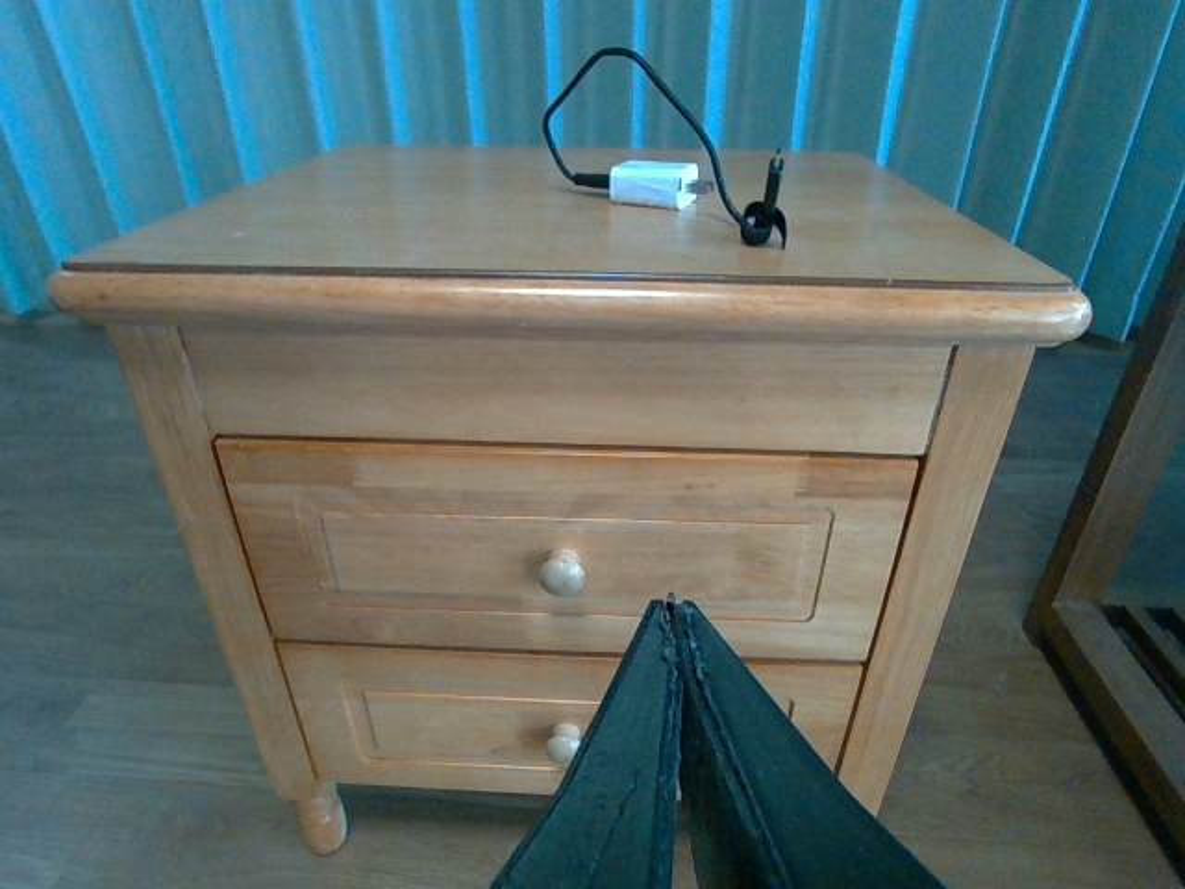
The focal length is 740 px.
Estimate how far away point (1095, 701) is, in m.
0.70
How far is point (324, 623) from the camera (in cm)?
45.5
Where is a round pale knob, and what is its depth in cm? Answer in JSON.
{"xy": [561, 575], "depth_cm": 40.0}
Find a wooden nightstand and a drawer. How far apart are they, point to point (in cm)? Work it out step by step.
Wooden nightstand: at (471, 406), depth ~ 37.0 cm
Drawer: at (380, 545), depth ~ 41.9 cm
Difference in the image plane ~ 9.7 cm
Depth difference = 41.9 - 37.0 = 4.9 cm
Straight-line distance = sqrt(difference in the image plane**2 + depth difference**2) = sqrt(9.7**2 + 4.9**2) = 10.9 cm
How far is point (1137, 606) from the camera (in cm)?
78.2
